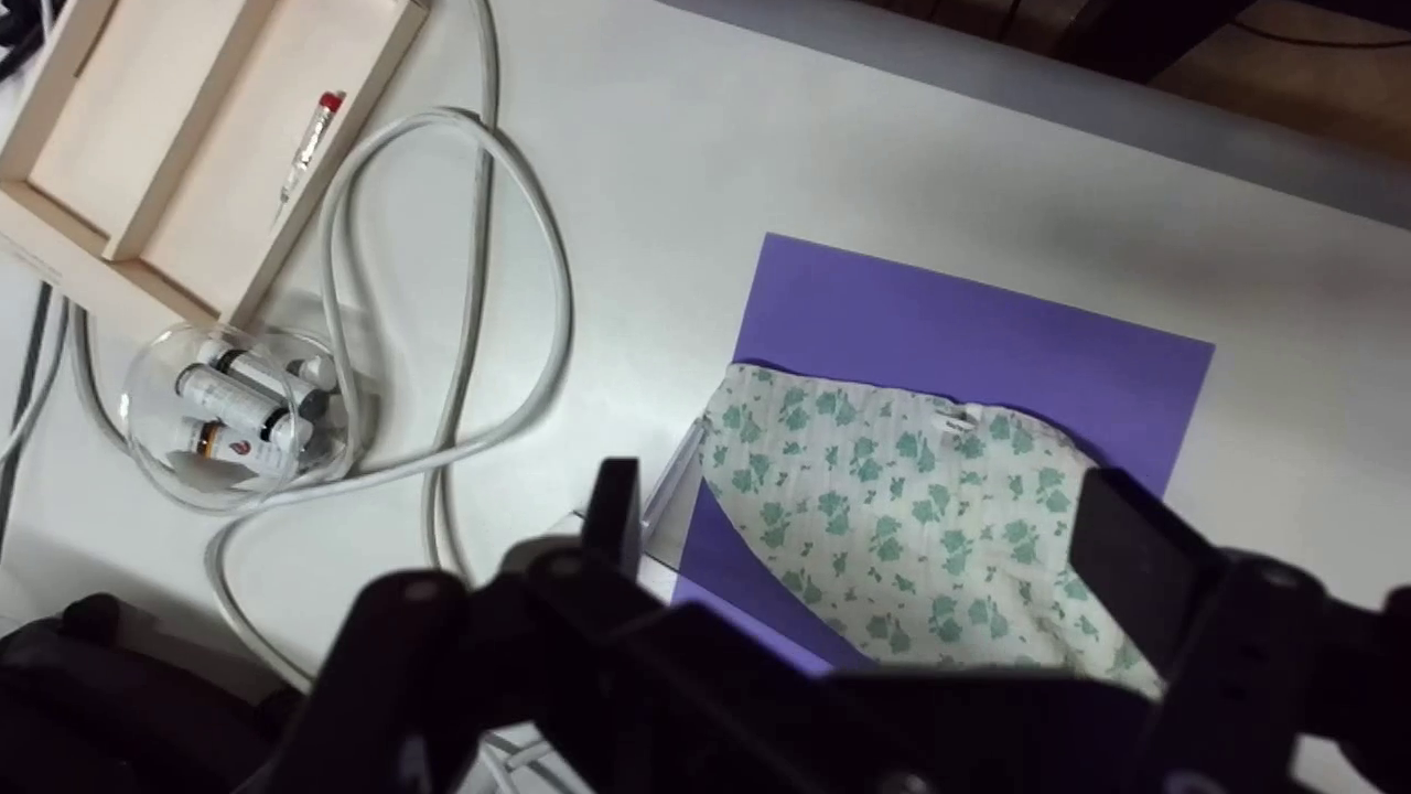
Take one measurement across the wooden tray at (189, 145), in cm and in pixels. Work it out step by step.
Actual size ~ 19.6 cm
Edge pixels: (52, 40), (320, 196)
Size in the image = sqrt((320 - 52)**2 + (196 - 40)**2) = 310 px
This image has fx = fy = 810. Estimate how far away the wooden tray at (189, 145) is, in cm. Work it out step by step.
Depth = focal length * actual size / size in the image = 810 * 19.6 / 310 = 51.2 cm
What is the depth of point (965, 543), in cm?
47.2
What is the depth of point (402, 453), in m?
0.541
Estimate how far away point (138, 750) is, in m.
0.518
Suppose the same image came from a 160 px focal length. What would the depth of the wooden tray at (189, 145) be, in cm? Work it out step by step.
Depth = focal length * actual size / size in the image = 160 * 19.6 / 310 = 10.1 cm
